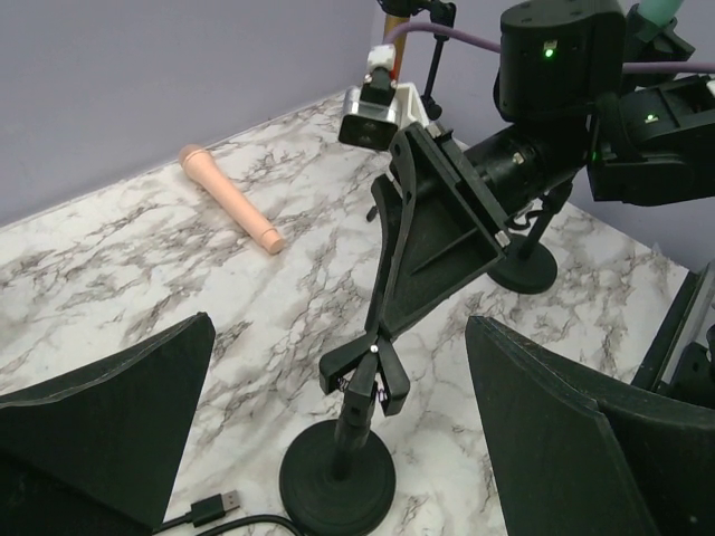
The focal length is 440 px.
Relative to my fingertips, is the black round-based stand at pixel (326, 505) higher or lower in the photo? Lower.
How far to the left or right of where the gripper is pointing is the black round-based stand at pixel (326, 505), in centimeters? 2.4 cm left.
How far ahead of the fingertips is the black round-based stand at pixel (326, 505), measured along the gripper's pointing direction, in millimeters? About 8 mm.
